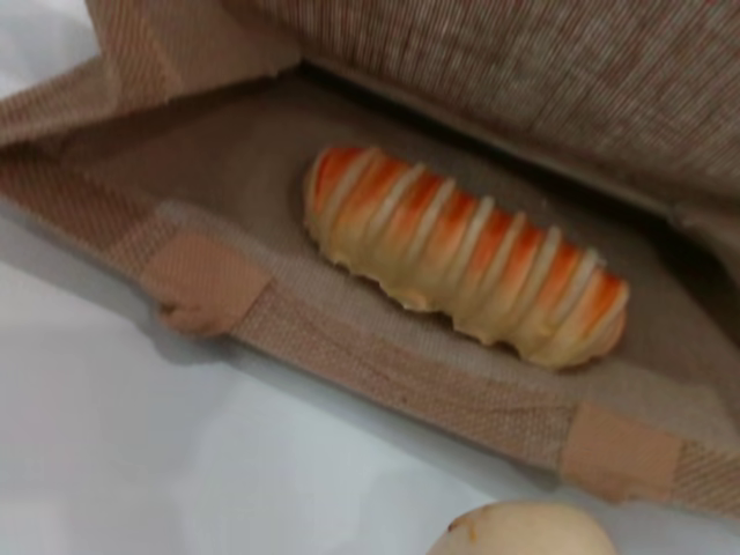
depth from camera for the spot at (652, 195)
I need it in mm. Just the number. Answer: 353
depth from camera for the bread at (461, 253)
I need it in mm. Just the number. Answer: 270
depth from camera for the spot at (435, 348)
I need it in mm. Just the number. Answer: 272
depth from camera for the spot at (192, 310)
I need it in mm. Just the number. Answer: 240
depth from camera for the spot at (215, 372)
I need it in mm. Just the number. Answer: 248
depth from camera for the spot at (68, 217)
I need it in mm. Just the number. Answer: 249
